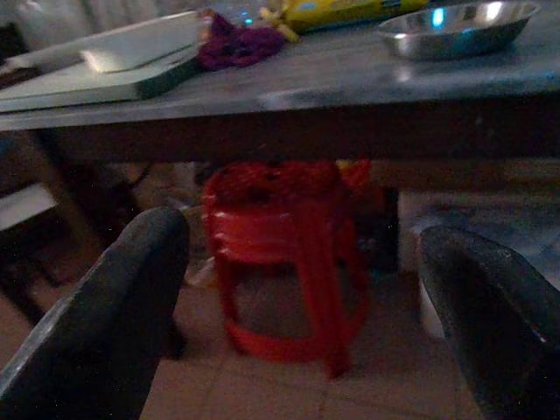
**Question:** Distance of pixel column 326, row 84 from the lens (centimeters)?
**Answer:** I'd say 36.3 cm.

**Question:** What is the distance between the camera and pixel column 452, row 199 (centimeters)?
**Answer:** 86.0 cm, roughly.

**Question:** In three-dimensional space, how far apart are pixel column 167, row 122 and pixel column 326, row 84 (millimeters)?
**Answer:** Best guess: 198 mm.

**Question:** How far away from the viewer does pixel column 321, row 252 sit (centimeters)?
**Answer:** Looks like 65.1 cm.

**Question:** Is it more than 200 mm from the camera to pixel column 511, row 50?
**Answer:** yes

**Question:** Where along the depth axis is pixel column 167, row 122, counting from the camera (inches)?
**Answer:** Its depth is about 16.9 in.

